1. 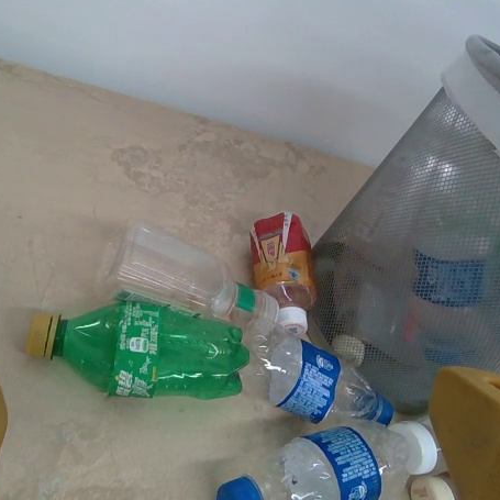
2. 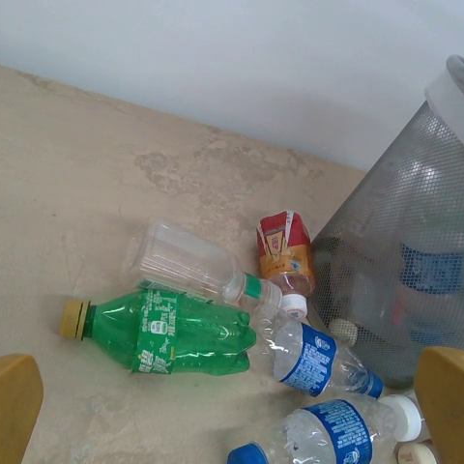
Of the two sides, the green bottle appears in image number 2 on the left.
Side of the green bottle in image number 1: left.
